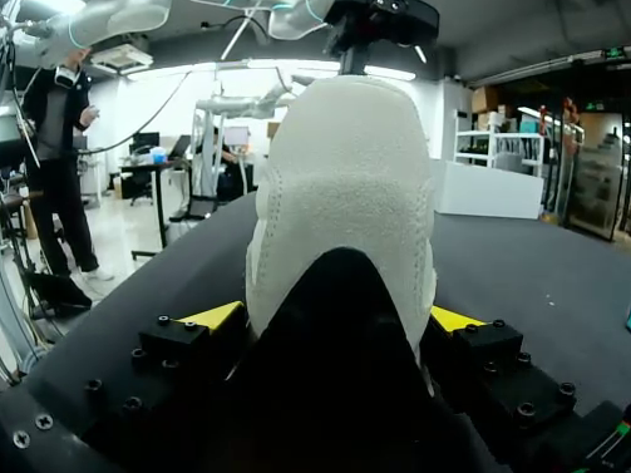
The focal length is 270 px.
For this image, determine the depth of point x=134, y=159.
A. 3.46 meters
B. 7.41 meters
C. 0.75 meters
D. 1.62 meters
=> D.
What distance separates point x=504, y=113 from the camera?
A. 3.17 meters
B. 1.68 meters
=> A.
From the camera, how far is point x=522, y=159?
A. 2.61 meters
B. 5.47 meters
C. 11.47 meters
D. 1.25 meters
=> A.
